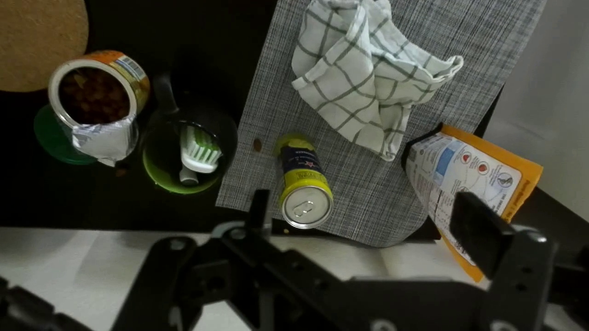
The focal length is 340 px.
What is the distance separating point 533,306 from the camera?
3.00 inches

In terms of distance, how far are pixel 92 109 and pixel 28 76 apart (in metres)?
0.086

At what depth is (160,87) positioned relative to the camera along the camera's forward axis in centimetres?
33.9

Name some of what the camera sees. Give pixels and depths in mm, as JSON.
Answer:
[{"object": "yellow can", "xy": [305, 179], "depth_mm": 345}, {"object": "grey placemat", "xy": [271, 91], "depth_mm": 431}]

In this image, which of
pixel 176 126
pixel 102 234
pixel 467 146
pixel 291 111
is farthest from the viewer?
pixel 102 234

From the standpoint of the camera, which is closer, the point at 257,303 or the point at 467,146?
the point at 257,303

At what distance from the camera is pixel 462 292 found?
91 mm

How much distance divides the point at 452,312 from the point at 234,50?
0.383 meters

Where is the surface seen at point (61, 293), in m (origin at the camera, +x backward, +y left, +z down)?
(-0.420, 0.292, 0.158)

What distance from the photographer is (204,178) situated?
386mm

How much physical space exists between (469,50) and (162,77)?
374mm

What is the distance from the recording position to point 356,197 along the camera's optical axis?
52.1cm

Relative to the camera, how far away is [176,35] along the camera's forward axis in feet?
1.280

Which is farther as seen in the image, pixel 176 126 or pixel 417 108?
pixel 417 108

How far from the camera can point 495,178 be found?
34.2cm

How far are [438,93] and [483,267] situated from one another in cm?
37.1

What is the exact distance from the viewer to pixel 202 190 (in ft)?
1.218

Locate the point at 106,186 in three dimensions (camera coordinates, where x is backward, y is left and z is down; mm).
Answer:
(-471, 265, 28)
